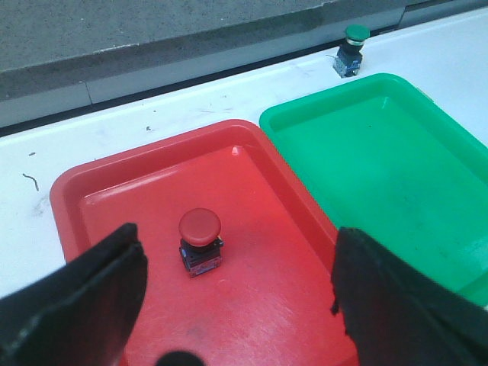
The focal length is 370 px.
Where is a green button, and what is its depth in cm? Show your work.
Location: (356, 32)
Edge pixels: (345, 33), (369, 33)
Span in pixels = 369 - 345 = 24 px
True span ≈ 3.7 cm
Distance = focal length · true span / span in pixels = 370 · 3.7 / 24 = 57.0 cm
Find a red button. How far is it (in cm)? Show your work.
Location: (200, 225)
Edge pixels: (179, 227), (220, 227)
Span in pixels = 220 - 179 = 41 px
True span ≈ 3.7 cm
Distance = focal length · true span / span in pixels = 370 · 3.7 / 41 = 33.4 cm
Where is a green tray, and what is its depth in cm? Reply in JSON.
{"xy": [390, 167], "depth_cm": 50.4}
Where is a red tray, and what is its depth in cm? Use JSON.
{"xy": [256, 310], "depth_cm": 37.0}
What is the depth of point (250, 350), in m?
0.35
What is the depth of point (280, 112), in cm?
51.8
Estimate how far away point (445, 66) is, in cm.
66.6
